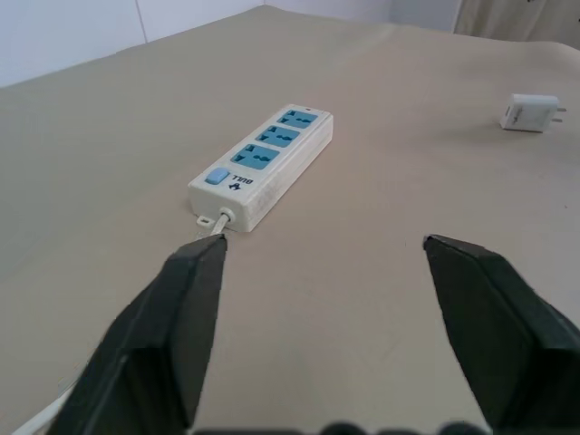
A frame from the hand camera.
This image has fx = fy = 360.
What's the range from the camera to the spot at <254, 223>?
29.0 centimetres

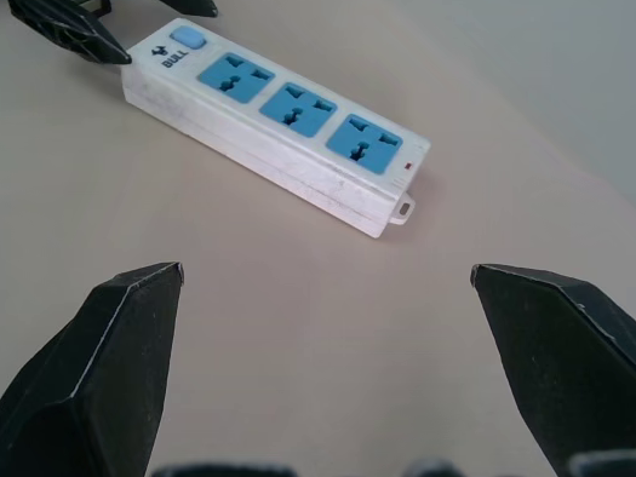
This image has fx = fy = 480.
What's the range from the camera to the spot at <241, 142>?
24.8 centimetres

